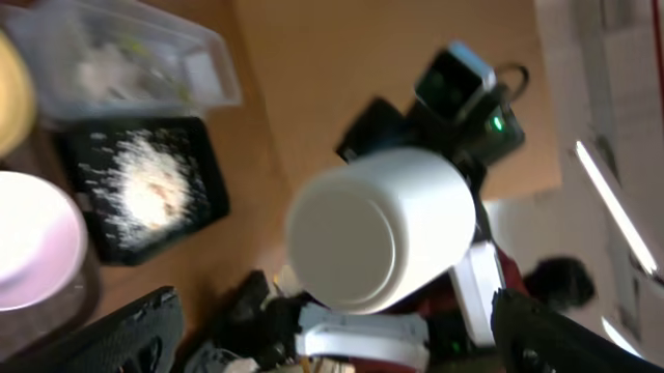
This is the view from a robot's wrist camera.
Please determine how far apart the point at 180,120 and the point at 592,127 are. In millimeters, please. About 3263 millimeters, straight-line.
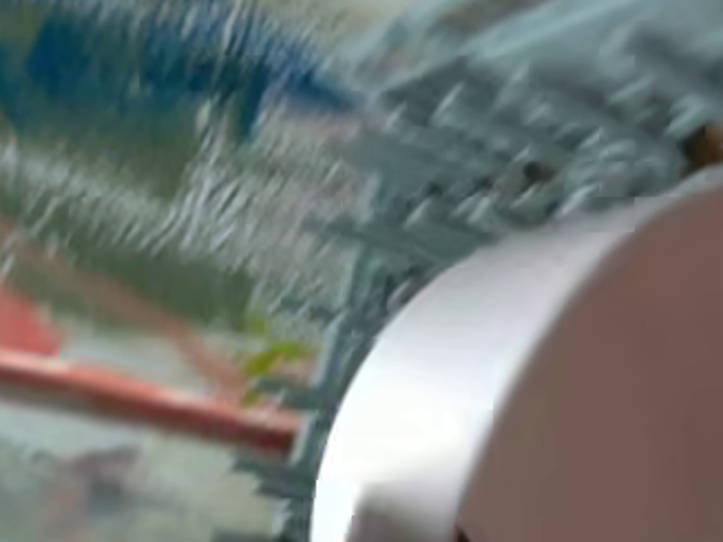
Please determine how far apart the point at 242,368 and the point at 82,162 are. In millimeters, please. About 202 millimeters, straight-line.
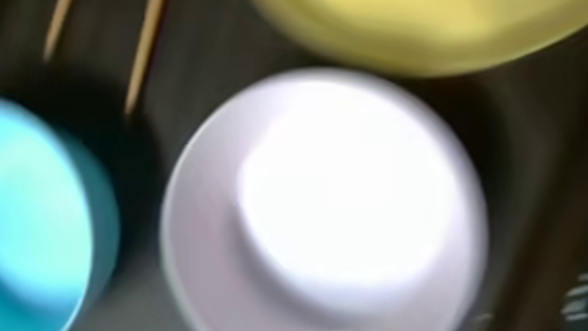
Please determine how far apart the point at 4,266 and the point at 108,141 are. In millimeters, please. About 89 millimeters, straight-line.
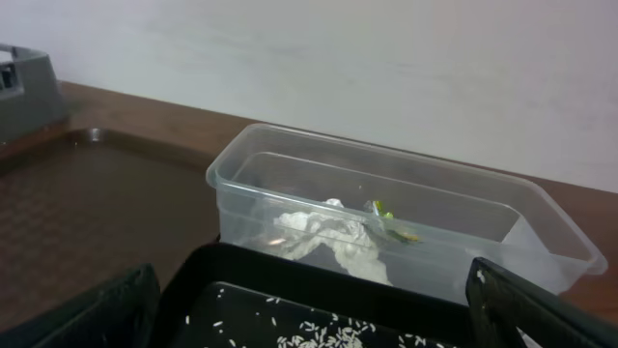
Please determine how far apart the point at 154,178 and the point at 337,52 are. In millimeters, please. About 357 millimeters, straight-line.
